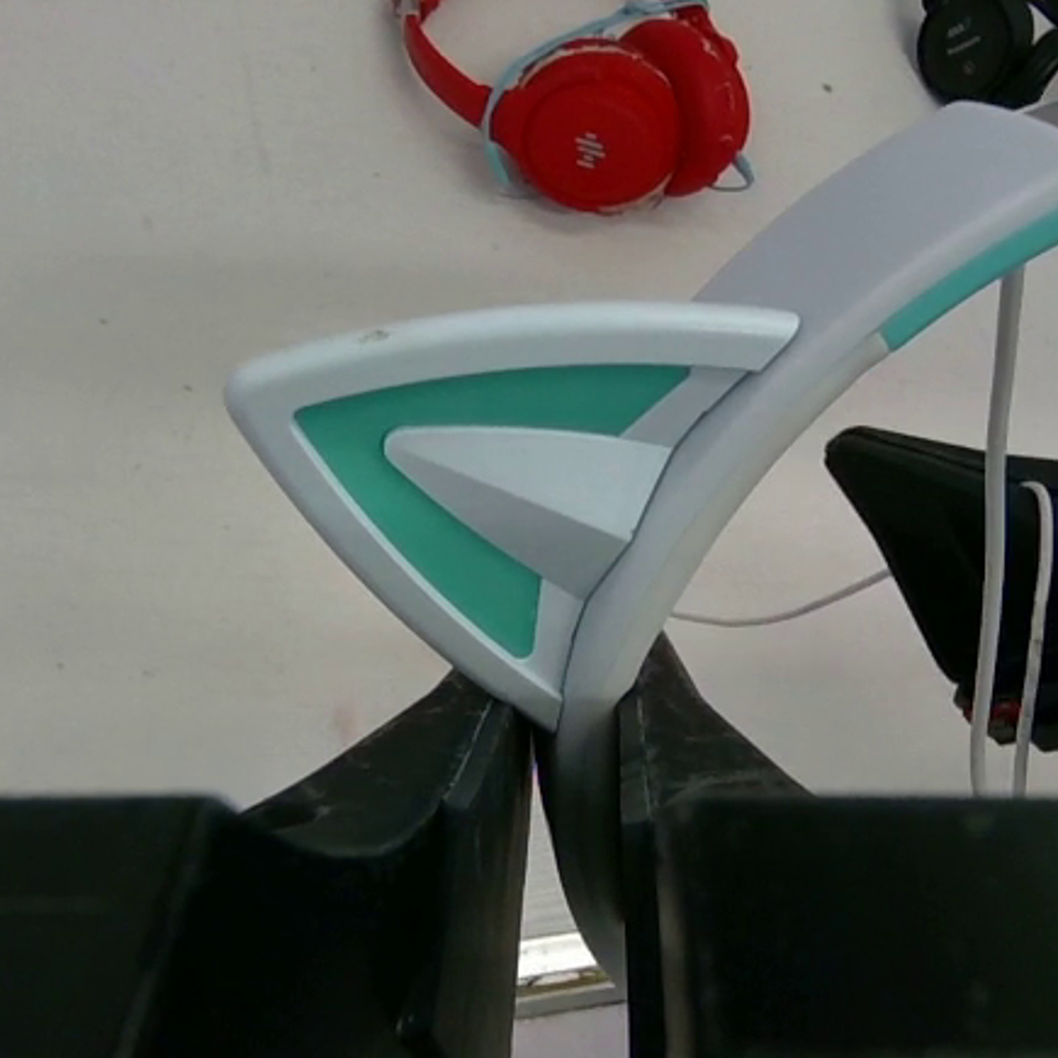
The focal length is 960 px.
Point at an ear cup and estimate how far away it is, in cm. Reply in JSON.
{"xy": [701, 74], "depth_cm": 47.4}
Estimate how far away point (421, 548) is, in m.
0.10
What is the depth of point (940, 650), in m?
0.29
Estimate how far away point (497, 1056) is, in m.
0.10
